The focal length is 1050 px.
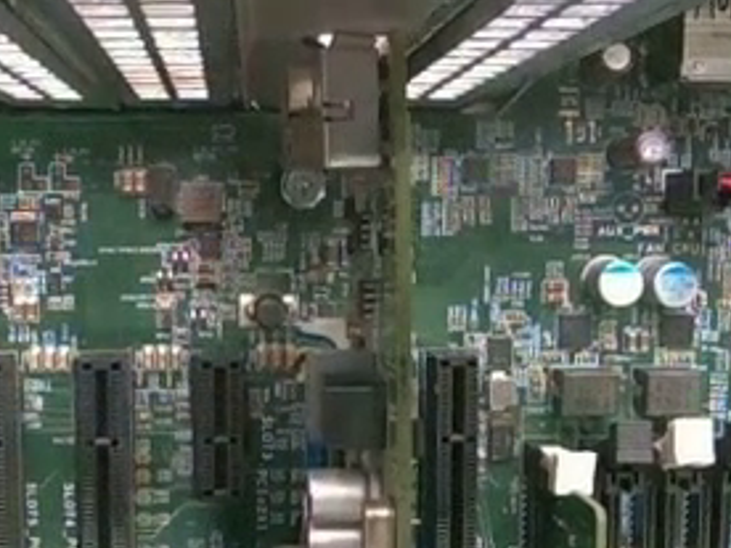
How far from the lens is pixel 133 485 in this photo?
0.184 m

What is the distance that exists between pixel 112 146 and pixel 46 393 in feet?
0.149

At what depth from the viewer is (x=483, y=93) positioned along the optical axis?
17.3cm

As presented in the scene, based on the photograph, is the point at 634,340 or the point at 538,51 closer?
the point at 538,51

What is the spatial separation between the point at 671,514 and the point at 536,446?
0.027 meters

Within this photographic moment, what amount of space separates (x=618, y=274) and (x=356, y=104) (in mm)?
88

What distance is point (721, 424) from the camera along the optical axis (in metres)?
0.197

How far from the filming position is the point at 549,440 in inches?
7.63

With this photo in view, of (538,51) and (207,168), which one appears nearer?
(538,51)

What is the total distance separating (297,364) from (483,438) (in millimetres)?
36

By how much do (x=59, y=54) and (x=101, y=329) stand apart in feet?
0.228

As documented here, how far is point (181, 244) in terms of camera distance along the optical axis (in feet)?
0.603

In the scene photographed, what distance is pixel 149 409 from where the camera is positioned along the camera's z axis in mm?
184

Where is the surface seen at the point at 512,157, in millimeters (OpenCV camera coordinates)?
(26, -21, 191)

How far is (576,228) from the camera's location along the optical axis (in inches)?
7.58

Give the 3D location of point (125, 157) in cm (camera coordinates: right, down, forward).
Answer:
(-4.3, -2.1, 18.2)

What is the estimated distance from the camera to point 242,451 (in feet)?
0.600

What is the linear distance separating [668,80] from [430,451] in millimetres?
77

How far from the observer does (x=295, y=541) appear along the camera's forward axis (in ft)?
0.617

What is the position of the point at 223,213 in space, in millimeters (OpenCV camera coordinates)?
(-25, -11, 185)
